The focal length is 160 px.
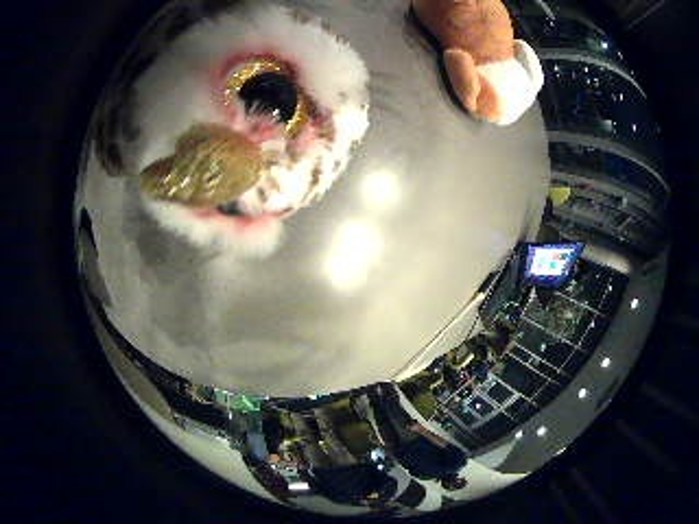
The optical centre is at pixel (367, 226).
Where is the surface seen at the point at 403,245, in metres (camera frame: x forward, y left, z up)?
(0.157, -0.030, -0.026)

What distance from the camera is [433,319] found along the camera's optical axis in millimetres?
242

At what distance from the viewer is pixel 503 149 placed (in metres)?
0.22

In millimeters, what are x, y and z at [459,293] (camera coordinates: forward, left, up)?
(263, -161, -137)

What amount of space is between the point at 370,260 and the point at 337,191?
2.67 inches

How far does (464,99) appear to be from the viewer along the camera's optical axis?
0.410 ft

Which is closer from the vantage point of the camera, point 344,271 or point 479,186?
point 344,271

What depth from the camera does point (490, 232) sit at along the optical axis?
0.26 m

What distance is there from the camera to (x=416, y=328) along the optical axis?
0.22 metres

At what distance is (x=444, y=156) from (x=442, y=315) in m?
0.26

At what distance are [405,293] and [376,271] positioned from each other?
5.9cm

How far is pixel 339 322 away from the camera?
144mm

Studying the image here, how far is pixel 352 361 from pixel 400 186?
0.23 metres

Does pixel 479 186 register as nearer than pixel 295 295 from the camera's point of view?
No

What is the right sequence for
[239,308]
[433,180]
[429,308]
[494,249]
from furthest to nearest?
[494,249]
[429,308]
[433,180]
[239,308]

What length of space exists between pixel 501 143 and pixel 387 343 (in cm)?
36.5

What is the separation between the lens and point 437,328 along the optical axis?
0.27m

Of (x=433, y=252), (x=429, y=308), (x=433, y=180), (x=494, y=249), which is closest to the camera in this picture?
(x=433, y=180)

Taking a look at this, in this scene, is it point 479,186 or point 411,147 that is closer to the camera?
point 411,147

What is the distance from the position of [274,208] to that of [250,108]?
2.9 centimetres

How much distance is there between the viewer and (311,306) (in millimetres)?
125

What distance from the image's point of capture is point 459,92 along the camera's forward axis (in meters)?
0.12

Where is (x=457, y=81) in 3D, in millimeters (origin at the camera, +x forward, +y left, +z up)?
(113, -81, 129)
